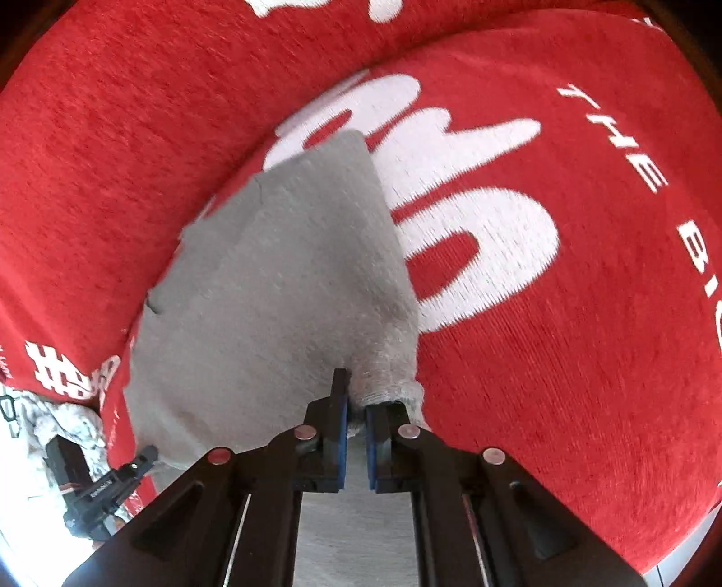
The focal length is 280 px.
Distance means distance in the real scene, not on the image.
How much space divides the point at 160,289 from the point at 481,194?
0.381 metres

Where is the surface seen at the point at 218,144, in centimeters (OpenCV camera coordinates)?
(-12.0, -14.3, 19.5)

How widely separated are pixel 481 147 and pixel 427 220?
65 mm

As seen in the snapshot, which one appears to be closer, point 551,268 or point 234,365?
point 551,268

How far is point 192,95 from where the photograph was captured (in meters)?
0.139

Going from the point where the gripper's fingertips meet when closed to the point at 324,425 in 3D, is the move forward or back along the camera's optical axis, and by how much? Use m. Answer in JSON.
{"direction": "back", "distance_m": 0.042}

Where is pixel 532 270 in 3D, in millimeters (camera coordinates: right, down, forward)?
(96, -20, 128)

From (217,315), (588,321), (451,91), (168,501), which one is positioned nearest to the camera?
(168,501)

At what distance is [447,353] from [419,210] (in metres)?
0.085

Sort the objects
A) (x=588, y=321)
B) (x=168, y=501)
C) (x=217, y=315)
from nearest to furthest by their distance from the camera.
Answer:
(x=168, y=501)
(x=588, y=321)
(x=217, y=315)

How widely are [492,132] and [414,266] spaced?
110 mm

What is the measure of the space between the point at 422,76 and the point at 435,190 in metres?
0.119

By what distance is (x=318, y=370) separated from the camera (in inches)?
6.23

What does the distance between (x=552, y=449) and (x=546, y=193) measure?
0.480 feet

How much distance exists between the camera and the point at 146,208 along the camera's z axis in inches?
8.39

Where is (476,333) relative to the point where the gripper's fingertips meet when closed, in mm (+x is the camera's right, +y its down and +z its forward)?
(64, -22, 10)

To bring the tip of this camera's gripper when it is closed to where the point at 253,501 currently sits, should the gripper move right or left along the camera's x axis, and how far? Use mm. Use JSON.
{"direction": "left", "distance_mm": 26}

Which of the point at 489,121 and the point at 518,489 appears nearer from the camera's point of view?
the point at 518,489

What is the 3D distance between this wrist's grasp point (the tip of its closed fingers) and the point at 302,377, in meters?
0.047

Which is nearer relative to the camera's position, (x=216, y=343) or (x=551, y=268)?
(x=551, y=268)

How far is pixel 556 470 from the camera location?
106mm

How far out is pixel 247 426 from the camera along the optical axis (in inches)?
7.31

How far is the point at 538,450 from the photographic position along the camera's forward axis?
0.373 ft

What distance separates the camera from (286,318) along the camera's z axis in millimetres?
175

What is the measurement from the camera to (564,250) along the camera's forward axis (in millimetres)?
120

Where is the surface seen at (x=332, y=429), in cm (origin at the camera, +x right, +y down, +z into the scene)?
(-0.7, 4.0, 8.5)

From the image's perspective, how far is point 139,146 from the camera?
152 millimetres
